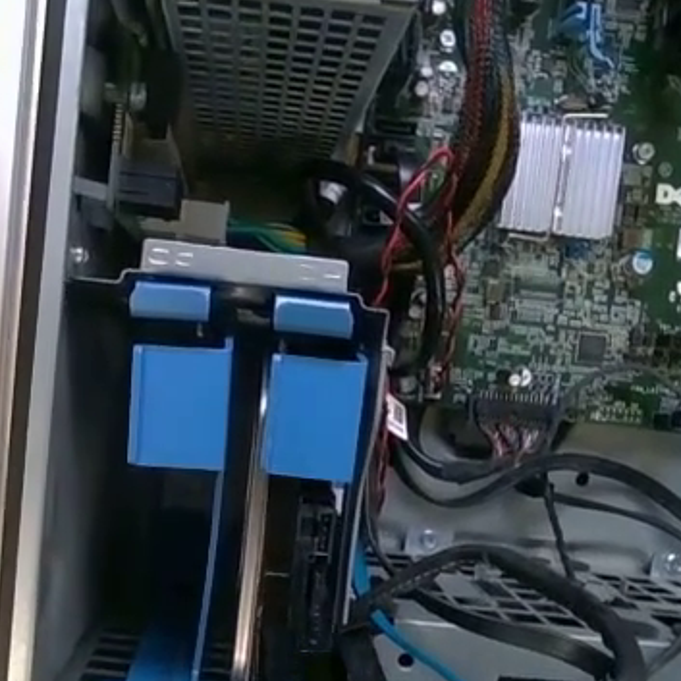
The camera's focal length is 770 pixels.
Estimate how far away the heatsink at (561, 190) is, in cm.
28.8
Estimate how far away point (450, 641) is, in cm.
22.7
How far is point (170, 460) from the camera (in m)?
0.164
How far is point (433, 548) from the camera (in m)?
0.304
